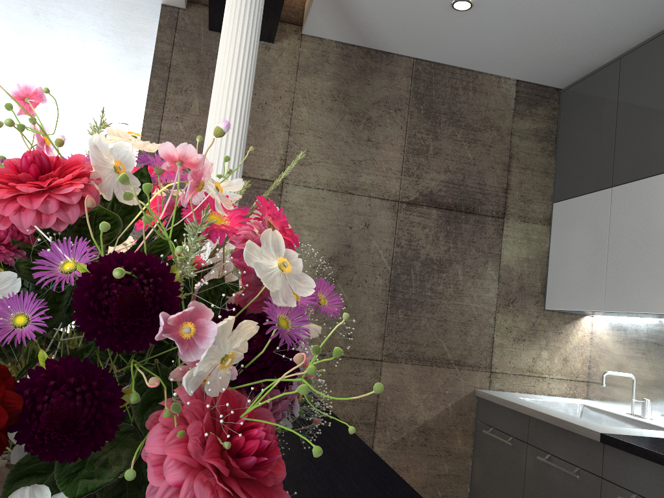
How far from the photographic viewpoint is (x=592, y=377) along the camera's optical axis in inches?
150

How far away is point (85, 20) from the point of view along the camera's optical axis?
3.80 m

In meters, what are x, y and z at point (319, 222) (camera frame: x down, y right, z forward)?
(-0.17, -0.08, 3.55)

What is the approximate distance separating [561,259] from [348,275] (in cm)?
138

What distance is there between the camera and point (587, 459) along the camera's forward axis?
102 inches

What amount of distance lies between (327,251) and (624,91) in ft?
6.43

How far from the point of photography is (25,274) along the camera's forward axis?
47cm

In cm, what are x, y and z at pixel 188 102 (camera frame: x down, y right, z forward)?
(-88, -86, 344)

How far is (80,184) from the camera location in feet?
1.51

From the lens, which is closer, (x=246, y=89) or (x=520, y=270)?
(x=246, y=89)

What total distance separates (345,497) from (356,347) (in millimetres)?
2415

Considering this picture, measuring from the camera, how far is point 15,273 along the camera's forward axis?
0.47m

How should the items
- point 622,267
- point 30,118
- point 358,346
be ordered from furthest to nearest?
point 358,346
point 622,267
point 30,118

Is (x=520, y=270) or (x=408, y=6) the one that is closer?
(x=408, y=6)

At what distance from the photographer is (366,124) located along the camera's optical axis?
3664 millimetres

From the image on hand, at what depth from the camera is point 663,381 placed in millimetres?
3227

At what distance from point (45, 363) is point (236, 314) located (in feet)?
0.49

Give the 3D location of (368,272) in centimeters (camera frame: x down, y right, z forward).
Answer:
(15, 23, 359)

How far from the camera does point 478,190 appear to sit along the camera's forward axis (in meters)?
3.79

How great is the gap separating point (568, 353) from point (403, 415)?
3.98 ft

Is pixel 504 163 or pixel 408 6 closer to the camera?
pixel 408 6

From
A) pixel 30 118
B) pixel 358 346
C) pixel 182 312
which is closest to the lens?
pixel 182 312

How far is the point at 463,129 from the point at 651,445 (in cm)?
221
